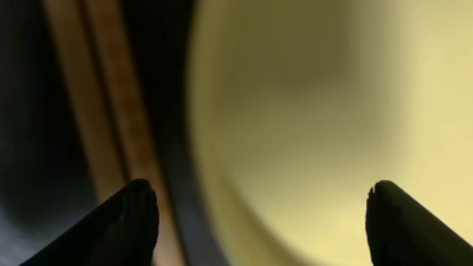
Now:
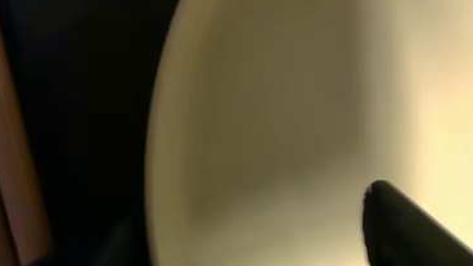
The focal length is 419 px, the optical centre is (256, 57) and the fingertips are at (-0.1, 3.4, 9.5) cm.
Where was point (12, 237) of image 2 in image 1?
[117, 132]
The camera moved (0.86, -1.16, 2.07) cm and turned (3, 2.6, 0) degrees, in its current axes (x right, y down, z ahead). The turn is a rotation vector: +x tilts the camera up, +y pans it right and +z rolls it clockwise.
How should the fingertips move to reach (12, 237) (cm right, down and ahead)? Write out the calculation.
In image 1: (117, 132)
Lens distortion: small
Corrected for the turn = (117, 132) rotated by (-3, -2.6, 0) degrees = (94, 156)
Disparity in x = 94 - 12 = 82 px
Pixels from centre = 94 - 256 = -162 px
Depth = (focal length * move right - pixels from centre * move ahead) / disparity = (419 * 0.86 - (-162) * 2.07) / 82 = (360.34 - (-335.34)) / 82 = 695.68 / 82 = 8.5 cm
Right of the camera = (x - centre x) * depth / focal length = (12 - 256) * 8.5 / 419 = -4.9 cm
Down from the camera = (y - centre y) * depth / focal length = (237 - 57) * 8.5 / 419 = 3.7 cm
From the fingertips = (right, down, depth) - fingertips = (-4.9, 3.7, 8.5) - (-0.1, 3.4, 9.5) = (-4.8, 0.3, -1.0) cm
Between the fingers? maybe
